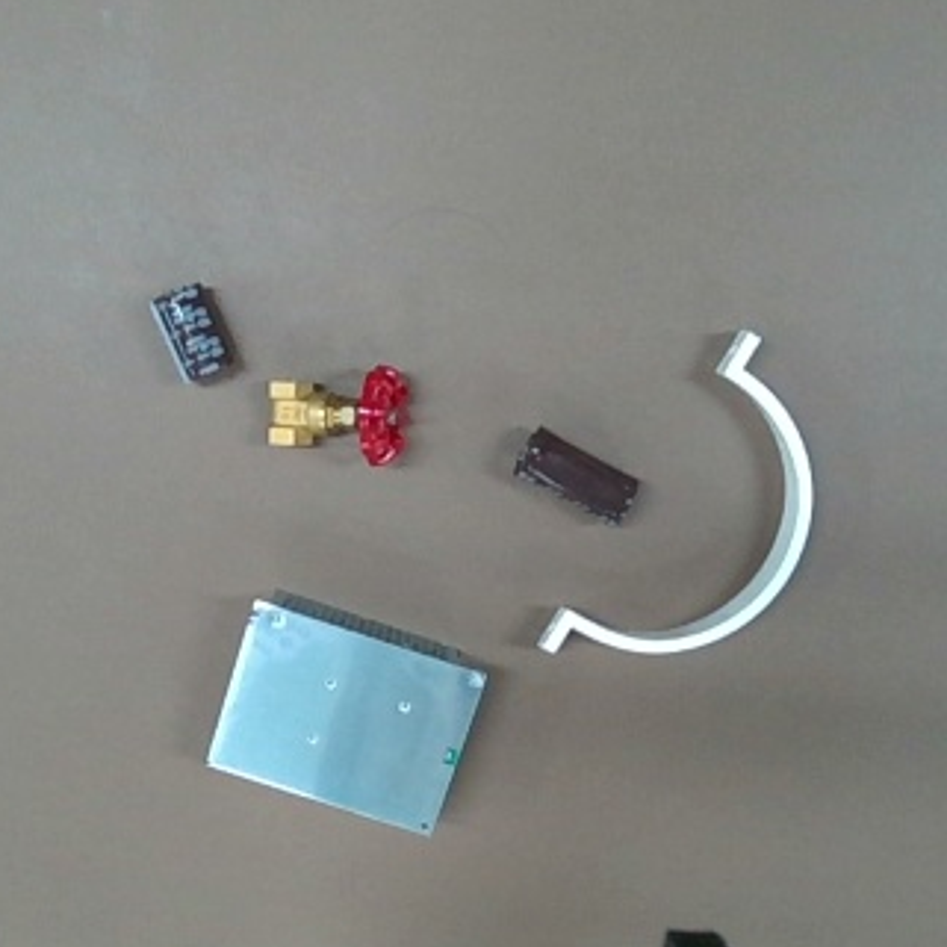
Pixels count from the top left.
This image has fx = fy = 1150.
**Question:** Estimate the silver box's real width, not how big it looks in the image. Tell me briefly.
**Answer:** My estimate is 0.130 m.

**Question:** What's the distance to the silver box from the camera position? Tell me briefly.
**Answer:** It's roughly 0.617 m from the lens.

